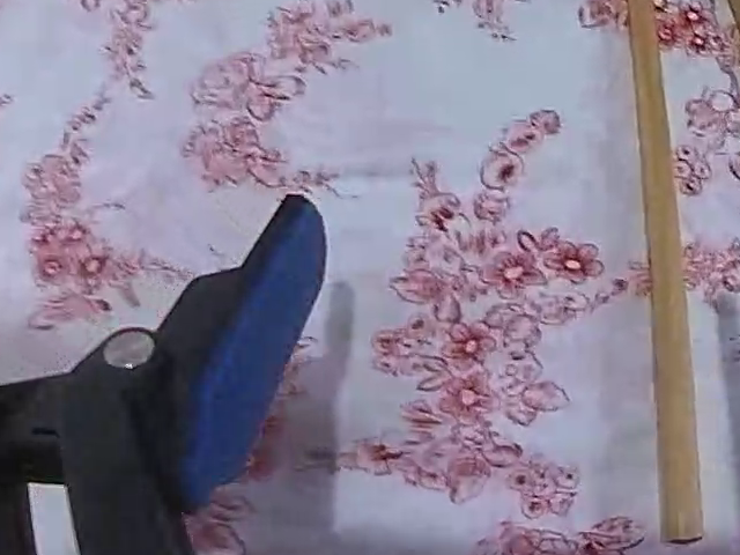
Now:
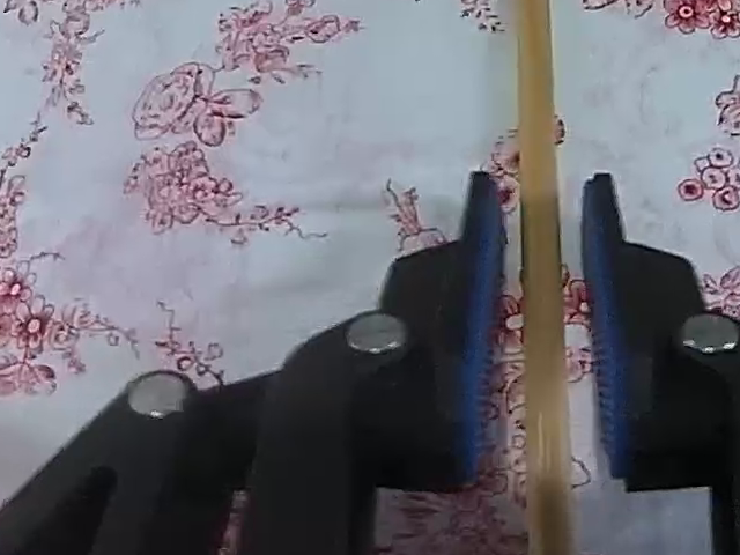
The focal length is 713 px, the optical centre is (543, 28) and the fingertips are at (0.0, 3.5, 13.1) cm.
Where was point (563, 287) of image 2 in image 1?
[551, 247]
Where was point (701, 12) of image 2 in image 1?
[678, 34]
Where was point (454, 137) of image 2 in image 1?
[469, 123]
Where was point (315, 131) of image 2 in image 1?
[352, 113]
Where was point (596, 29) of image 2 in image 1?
[589, 43]
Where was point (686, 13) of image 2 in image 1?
[665, 34]
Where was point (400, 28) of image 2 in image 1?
[426, 34]
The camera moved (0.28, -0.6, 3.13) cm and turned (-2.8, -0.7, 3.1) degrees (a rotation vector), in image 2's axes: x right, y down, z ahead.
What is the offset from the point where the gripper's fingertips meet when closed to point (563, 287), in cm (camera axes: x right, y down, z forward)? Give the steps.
Same point in image 1: (551, 247)
Lens distortion: small
Without the rotation = (551, 247) rotated by (2.8, 0.7, -3.1) degrees = (570, 209)
Parallax in y = 209 - 287 = -78 px
Pixels from centre = 209 - 28 = 181 px
Depth = (focal length * move down - pixels from centre * move ahead) / parallax = (713 * (-0.6) - 181 * 3.13) / (-78) = (-427.8 - 566.53) / (-78) = -994.33 / (-78) = 12.7 cm
Right of the camera ≈ 0.4 cm
Down from the camera ≈ 4.9 cm
From the fingertips = (right, down, depth) - fingertips = (0.4, 4.9, 12.7) - (0.0, 3.5, 13.1) = (0.4, 1.4, -0.4) cm
Would closing now pinch that exact spot? maybe
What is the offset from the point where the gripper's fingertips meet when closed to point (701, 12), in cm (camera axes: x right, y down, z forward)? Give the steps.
Same point in image 1: (678, 34)
Lens distortion: small
Without the rotation = (678, 34) rotated by (2.8, 0.7, -3.1) degrees = (686, -8)
Parallax in y = -8 - 12 = -20 px
Pixels from centre = -8 - 28 = -36 px
Depth = (focal length * move down - pixels from centre * move ahead) / parallax = (713 * (-0.6) - (-36) * 3.13) / (-20) = (-427.8 - (-112.68)) / (-20) = -315.12 / (-20) = 15.8 cm
Right of the camera = (x - centre x) * depth / focal length = (701 - 543) * 15.8 / 713 = 3.5 cm
Down from the camera = (y - centre y) * depth / focal length = (12 - 28) * 15.8 / 713 = -0.4 cm
From the fingertips = (right, down, depth) - fingertips = (3.5, -0.4, 15.8) - (0.0, 3.5, 13.1) = (3.5, -3.9, 2.7) cm
Would closing now pinch that exact spot? no
